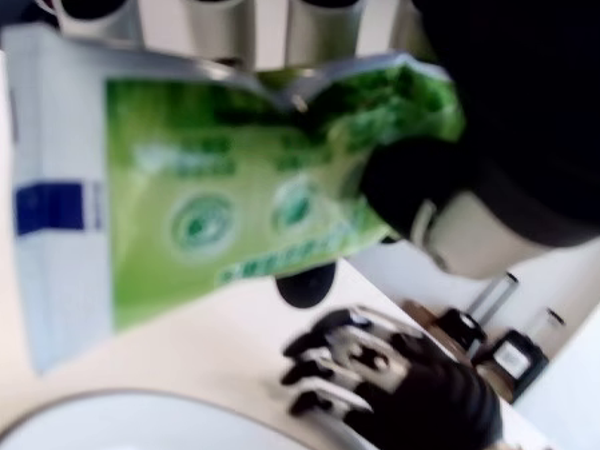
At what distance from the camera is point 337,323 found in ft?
0.91

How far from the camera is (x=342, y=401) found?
0.27 metres

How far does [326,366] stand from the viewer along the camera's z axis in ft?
0.89

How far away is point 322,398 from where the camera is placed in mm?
275

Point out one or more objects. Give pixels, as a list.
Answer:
- tube (193,202)

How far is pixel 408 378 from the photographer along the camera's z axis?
25.9 centimetres
